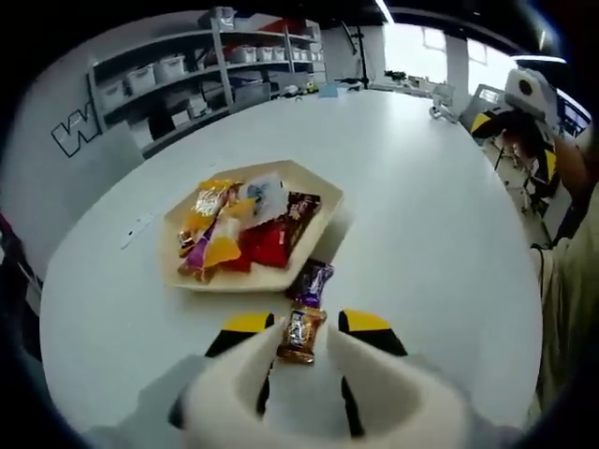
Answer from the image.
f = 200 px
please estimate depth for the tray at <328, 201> 8.2 in
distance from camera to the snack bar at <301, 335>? 4.8 in
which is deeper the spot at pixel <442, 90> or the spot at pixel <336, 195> the spot at pixel <442, 90>
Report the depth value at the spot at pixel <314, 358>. 4.5 in
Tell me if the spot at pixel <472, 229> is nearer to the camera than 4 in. no
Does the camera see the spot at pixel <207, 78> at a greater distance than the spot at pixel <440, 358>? yes
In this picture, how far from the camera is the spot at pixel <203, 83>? 72.0 in
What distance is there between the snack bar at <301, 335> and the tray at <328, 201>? 5.3 in
